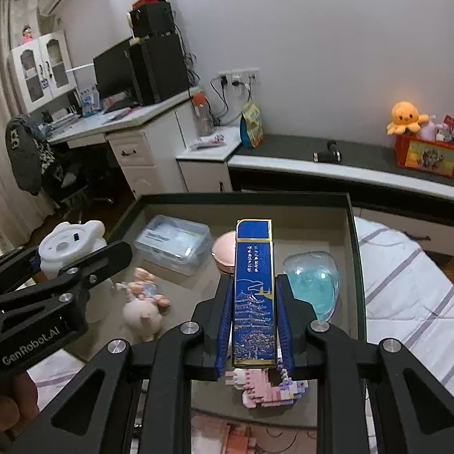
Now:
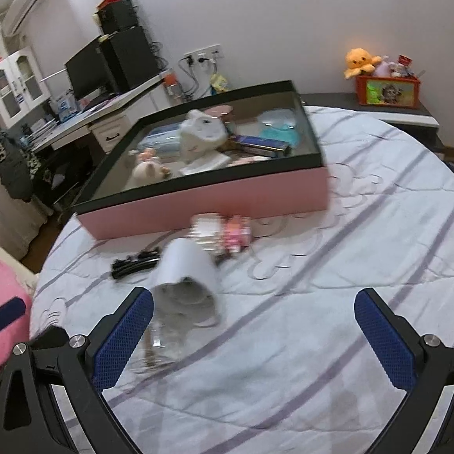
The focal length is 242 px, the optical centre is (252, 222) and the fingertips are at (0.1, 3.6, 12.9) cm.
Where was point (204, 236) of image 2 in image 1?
out of view
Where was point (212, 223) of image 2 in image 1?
[213, 442]
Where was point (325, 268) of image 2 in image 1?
out of view
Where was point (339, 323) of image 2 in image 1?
out of view
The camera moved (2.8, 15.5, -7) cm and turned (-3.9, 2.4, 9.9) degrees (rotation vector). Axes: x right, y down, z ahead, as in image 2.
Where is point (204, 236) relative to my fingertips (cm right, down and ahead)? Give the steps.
Same point in image 1: out of view, so can't triangulate
Depth by eye ≈ 19.2 cm
Right of the camera = (x - centre x) × depth / focal length = (204 - 252) × 19.2 / 242 = -3.8 cm
Down from the camera = (y - centre y) × depth / focal length = (236 - 222) × 19.2 / 242 = 1.1 cm
From the fingertips = (right, down, depth) - fingertips = (-3.8, 1.1, 19.2) - (0.1, 3.6, 12.9) = (-3.9, -2.5, 6.3) cm
Between the fingers? no
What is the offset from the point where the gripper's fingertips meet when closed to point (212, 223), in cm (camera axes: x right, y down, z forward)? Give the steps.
Same point in image 1: (213, 442)
Lens distortion: too large to triangulate
Depth by eye ≈ 20.0 cm
Right of the camera = (x - centre x) × depth / focal length = (212 - 252) × 20.0 / 242 = -3.3 cm
Down from the camera = (y - centre y) × depth / focal length = (223 - 222) × 20.0 / 242 = 0.1 cm
From the fingertips = (right, down, depth) - fingertips = (-3.3, 0.1, 20.0) - (0.1, 3.6, 12.9) = (-3.4, -3.5, 7.1) cm
Between the fingers? no
